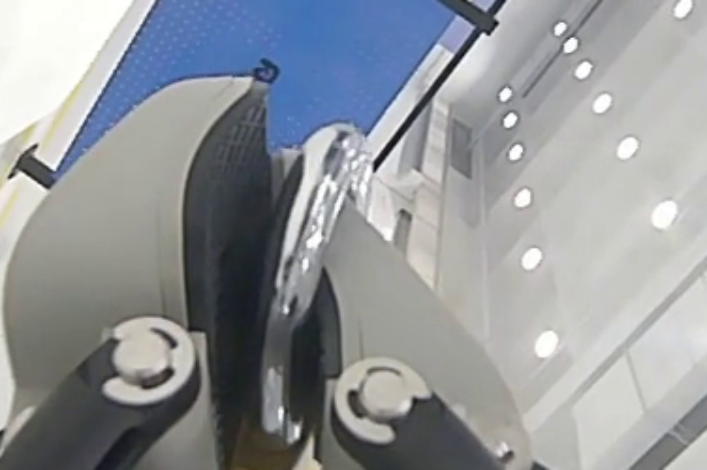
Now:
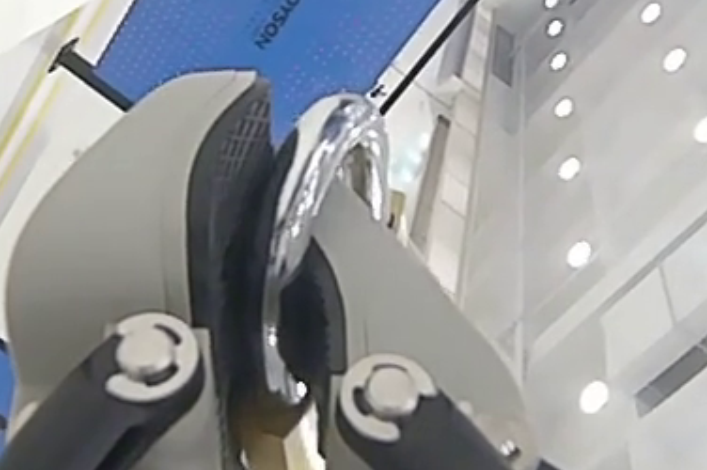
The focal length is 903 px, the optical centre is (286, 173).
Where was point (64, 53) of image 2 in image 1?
[24, 160]
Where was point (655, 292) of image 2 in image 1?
[623, 379]
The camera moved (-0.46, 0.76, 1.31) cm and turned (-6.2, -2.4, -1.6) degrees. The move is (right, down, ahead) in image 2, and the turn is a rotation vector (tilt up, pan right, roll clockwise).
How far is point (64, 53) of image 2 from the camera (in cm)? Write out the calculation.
Same point in image 1: (24, 160)
Lens distortion: small
With the camera's turn undone = (24, 160) rotated by (6.2, 2.4, 1.6) degrees = (65, 56)
Parallax in y = 56 - 53 = 3 px, too small to triangulate
Depth by eye ≈ 364.9 cm
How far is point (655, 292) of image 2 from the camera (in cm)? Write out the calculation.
Same point in image 1: (623, 379)
Lens distortion: small
With the camera's turn undone = (623, 379) rotated by (6.2, 2.4, 1.6) degrees = (655, 291)
Parallax in y = 291 - 292 = -1 px, too small to triangulate
Depth by eye ≈ 1020.5 cm
